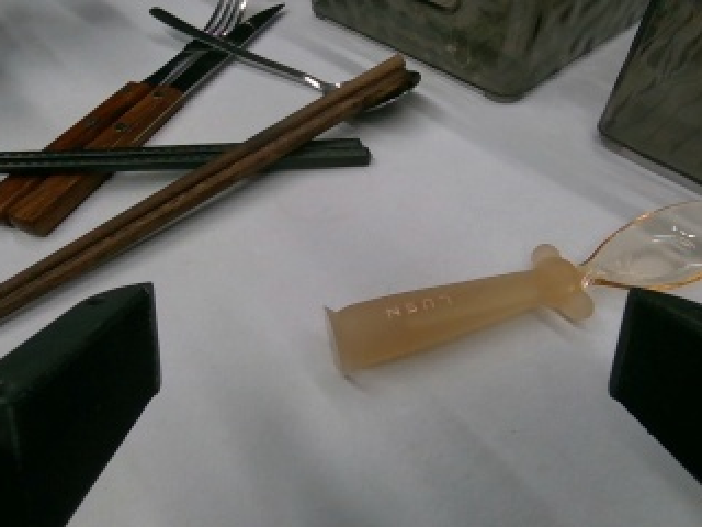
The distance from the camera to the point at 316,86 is 0.235 m.
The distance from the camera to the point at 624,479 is 0.118 m.
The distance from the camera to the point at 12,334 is 0.156 m.
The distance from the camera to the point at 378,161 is 0.200 m.
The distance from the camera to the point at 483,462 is 0.123 m.
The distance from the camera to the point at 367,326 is 0.134 m.
